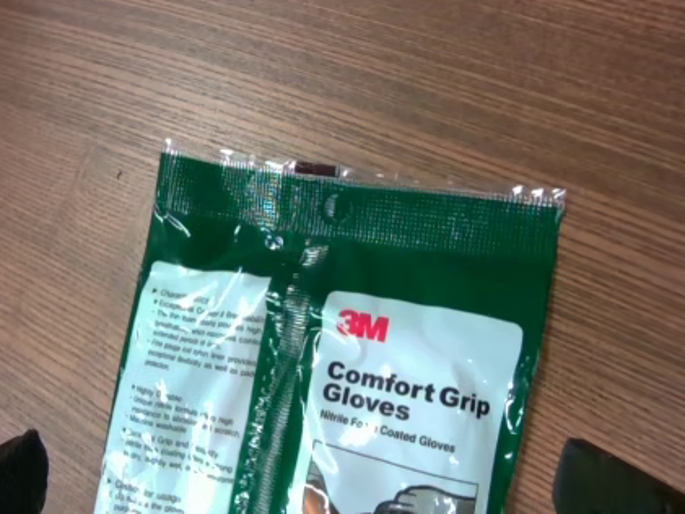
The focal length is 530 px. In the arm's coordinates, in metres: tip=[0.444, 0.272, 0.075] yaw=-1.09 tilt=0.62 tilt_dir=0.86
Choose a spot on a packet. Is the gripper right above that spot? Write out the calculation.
Packet: at (335, 326)
Spot straight below the gripper: (358, 417)
Offset right in the image ≈ -0.007 m
Offset up in the image ≈ 0.027 m
Image right, in the arm's axes = (cos(yaw), sin(yaw)) = (cos(-1.09), sin(-1.09)) = (0.462, -0.887)
Image up, in the arm's axes = (-sin(yaw), cos(yaw)) = (0.887, 0.462)
Move = offset right × image right + offset up × image up = -0.007 × (0.462, -0.887) + 0.027 × (0.887, 0.462) = (0.021, 0.019) m
New position = tip + move = (0.444, 0.272) + (0.021, 0.019) = (0.465, 0.291) m
Distance to move = √(0.021² + 0.019²) = 0.028 m
Lined up (within 0.02 m)? 0.028 ≥ 0.02, so no
